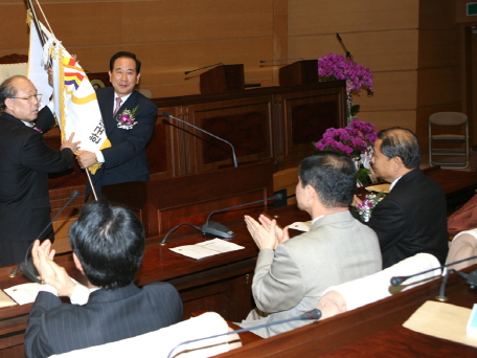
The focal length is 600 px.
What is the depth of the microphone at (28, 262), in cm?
222.9
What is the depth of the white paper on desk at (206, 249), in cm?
255.0
